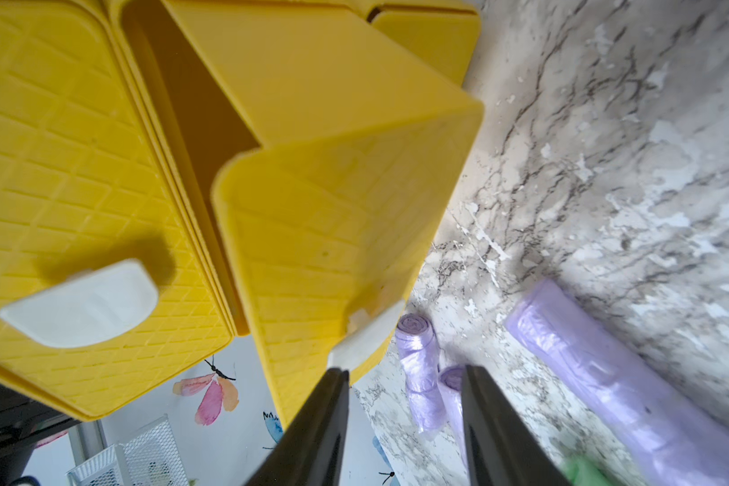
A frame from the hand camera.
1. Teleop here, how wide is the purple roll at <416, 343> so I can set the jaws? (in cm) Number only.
3.2
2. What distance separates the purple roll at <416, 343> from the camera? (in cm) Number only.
28.0
